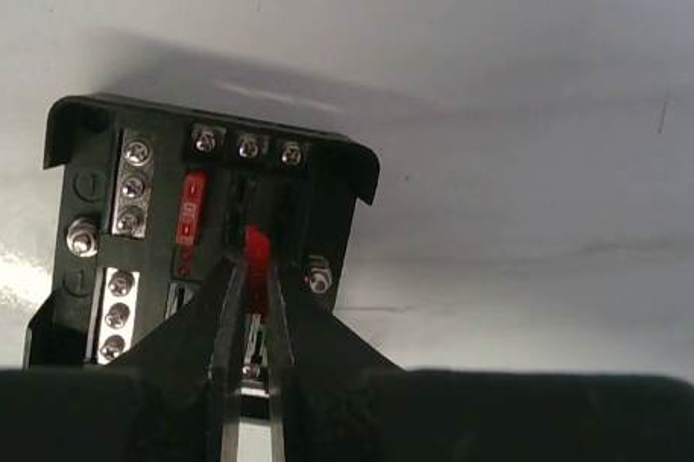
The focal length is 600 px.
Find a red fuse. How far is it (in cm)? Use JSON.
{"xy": [193, 190], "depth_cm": 16.0}
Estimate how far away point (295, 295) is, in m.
0.114
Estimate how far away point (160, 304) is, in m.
0.173
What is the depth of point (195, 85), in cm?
18.7
